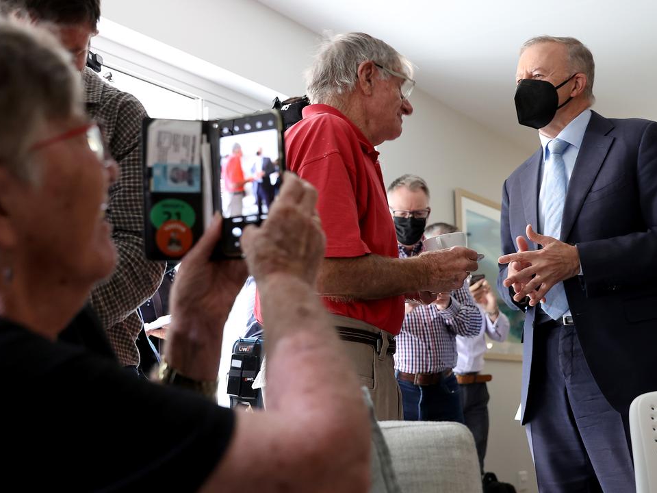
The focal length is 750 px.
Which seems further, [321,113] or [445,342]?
[445,342]

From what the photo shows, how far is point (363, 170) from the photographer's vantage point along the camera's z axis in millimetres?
1765

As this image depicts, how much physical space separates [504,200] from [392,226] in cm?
70

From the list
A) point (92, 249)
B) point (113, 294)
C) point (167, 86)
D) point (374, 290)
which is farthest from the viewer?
point (167, 86)

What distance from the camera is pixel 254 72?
4058mm

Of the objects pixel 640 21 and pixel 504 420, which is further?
pixel 504 420

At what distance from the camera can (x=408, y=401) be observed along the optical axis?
3.73m

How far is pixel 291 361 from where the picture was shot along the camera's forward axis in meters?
0.65

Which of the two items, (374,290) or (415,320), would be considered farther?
(415,320)

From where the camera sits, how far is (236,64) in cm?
393

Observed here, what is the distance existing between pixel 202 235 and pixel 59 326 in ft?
0.85

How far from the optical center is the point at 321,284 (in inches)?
63.8

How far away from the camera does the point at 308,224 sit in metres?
0.79

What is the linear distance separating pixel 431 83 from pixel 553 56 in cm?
320

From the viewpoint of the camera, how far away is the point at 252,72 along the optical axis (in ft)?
13.2

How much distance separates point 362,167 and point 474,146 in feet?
15.5

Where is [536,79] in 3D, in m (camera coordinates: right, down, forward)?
(0.65, -0.52, 2.34)

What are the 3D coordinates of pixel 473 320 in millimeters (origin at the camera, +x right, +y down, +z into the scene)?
(756, 384, 3886)

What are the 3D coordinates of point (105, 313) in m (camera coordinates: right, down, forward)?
(-0.36, 0.11, 1.20)

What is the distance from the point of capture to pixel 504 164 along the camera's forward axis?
680cm

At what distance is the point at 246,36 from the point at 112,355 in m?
3.38

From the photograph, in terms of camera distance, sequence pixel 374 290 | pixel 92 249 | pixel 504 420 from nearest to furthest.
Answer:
pixel 92 249 → pixel 374 290 → pixel 504 420

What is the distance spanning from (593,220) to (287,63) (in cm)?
270
